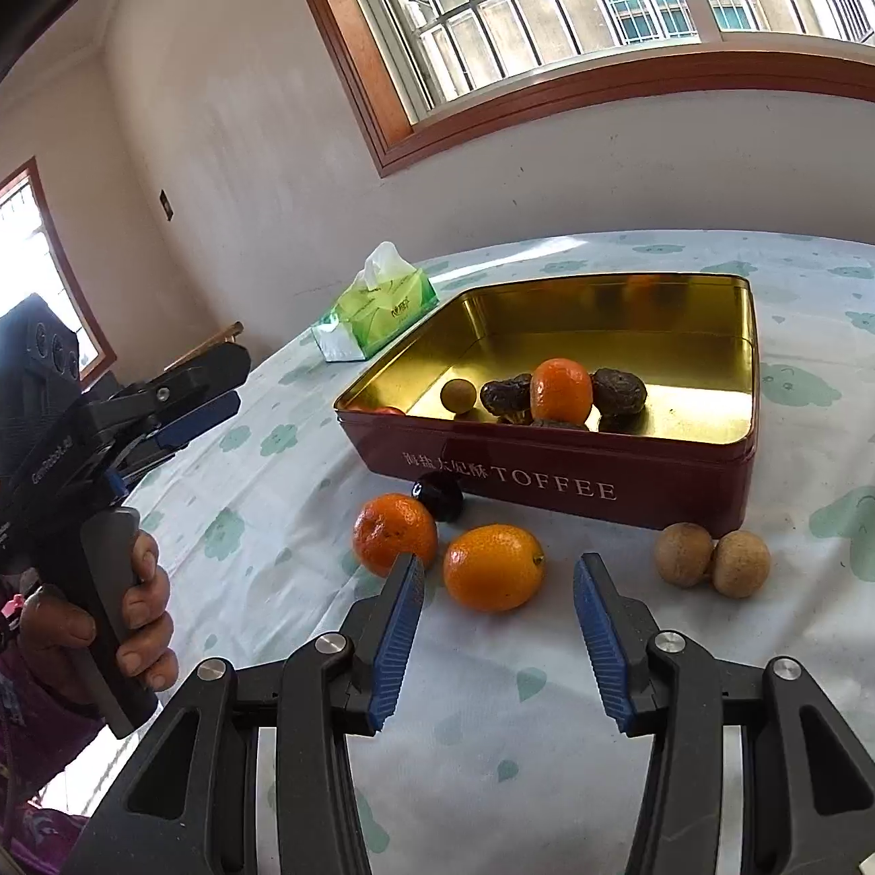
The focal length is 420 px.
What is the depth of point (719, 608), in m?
0.132
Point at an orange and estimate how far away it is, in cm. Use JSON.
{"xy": [493, 568], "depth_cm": 15.2}
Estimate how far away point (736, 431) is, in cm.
19.4
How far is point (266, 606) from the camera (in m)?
0.205
